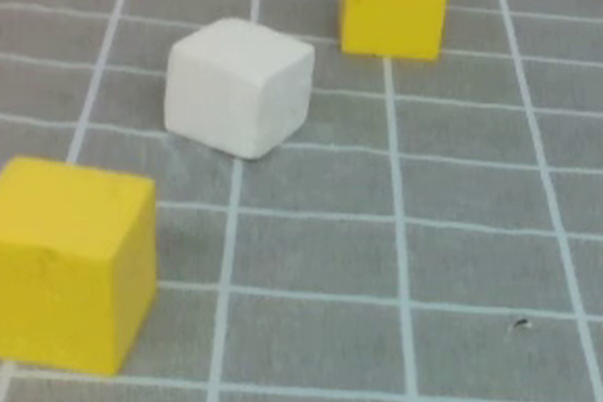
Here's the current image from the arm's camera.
### How wide should I open the fingers to get around the white block? Measure in inches.
1.9

### Need to know the nearer one: the white block or the yellow cube at (59, 243).
yellow cube

### The yellow cube at (59, 243) to the white block at (237, 77), how far? Measure in inches.
4.5

